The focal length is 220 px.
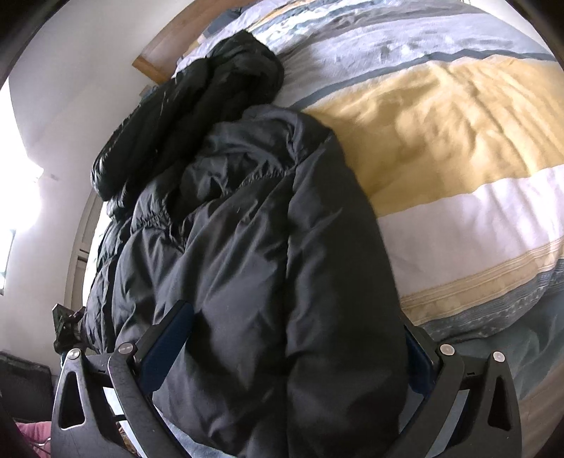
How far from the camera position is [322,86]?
0.216 m

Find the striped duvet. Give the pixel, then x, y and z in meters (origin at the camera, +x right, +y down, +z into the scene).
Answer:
[458, 148], at (0.137, -0.073, 0.121)

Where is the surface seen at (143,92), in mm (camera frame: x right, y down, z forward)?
(-1404, -1458, 1420)

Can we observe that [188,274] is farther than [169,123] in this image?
No

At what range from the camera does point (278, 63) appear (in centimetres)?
26.2

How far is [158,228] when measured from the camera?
0.195 m

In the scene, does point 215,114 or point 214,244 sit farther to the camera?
point 215,114

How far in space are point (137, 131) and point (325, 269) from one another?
297 millimetres

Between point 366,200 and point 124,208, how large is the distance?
33.4 centimetres

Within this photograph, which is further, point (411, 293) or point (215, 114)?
point (215, 114)

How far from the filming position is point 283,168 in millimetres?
153

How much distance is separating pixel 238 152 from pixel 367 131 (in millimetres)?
117

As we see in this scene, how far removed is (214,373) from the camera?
7.9 cm

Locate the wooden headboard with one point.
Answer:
(166, 46)

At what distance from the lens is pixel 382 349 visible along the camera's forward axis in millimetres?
63

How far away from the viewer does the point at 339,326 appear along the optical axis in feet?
0.226

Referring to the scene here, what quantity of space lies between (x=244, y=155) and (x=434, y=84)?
0.214 m

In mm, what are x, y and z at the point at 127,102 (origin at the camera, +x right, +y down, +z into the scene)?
(-1603, -1384, 1413)

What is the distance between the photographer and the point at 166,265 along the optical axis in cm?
17.0
